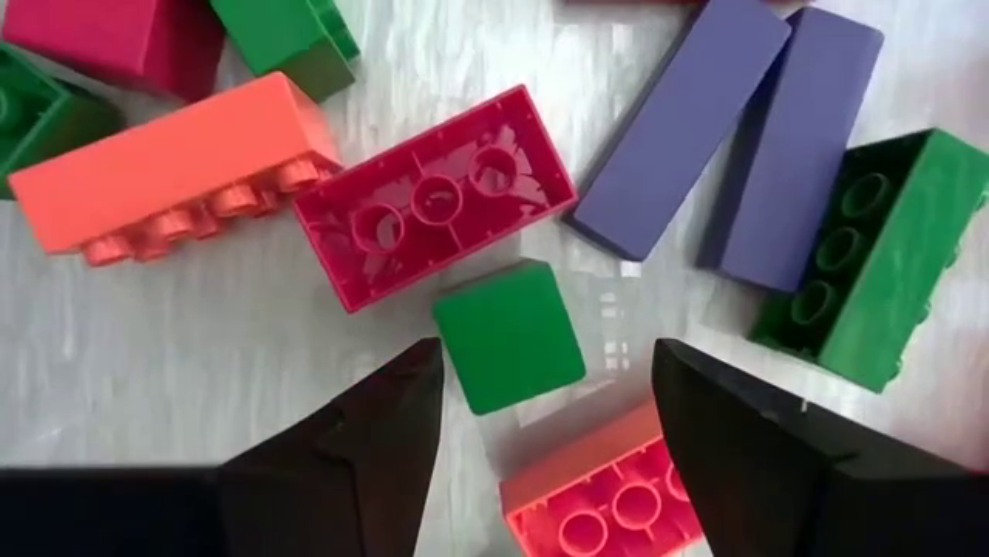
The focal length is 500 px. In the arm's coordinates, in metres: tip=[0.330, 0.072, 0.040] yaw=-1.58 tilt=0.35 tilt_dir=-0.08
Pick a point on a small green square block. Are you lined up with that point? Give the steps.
Small green square block: pixel (509, 336)
Where the gripper would land: (539, 355)
Error right in the picture: about -0.008 m
Error up in the picture: about 0.004 m
Picture right, in the arm's axes = (cos(yaw), sin(yaw)) = (cos(-1.58), sin(-1.58)) = (-0.009, -1.000)
Picture up, in the arm's axes = (-sin(yaw), cos(yaw)) = (1.000, -0.009)
Move = error right * picture right + error up * picture up = -0.008 * (-0.009, -1.000) + 0.004 * (1.000, -0.009) = (0.004, 0.008) m
Target = tip + move = (0.330, 0.072) + (0.004, 0.008) = (0.334, 0.080) m
Distance to move = sqrt(0.004^2 + 0.008^2) = 0.009 m
Lined up (within 0.02 m)? 0.009 < 0.02, so yes
